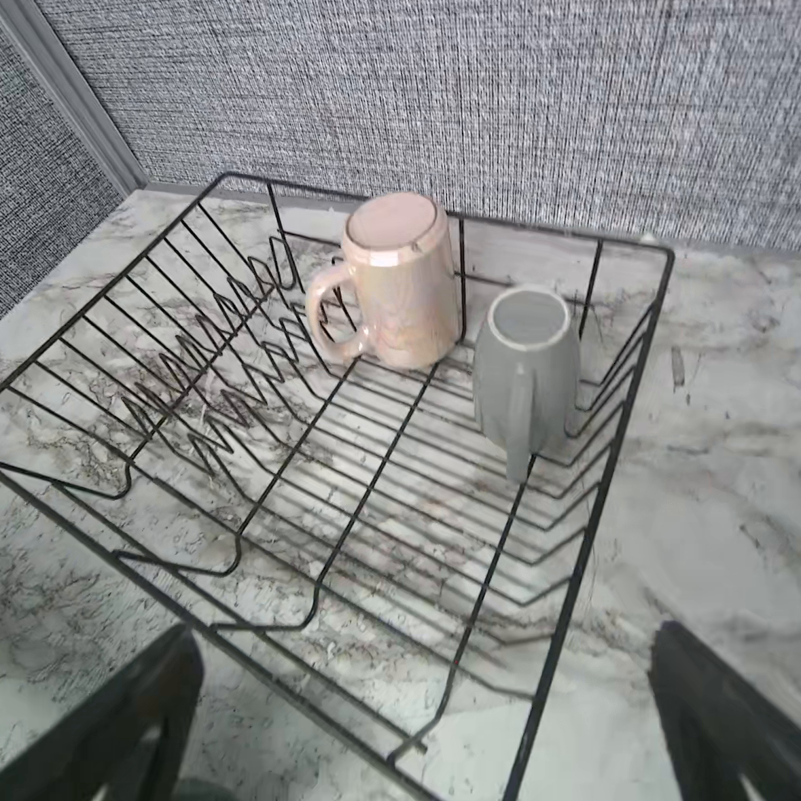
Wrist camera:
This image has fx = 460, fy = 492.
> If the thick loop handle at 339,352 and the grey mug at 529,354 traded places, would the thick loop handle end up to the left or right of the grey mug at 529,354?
right
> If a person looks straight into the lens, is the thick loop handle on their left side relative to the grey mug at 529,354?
no
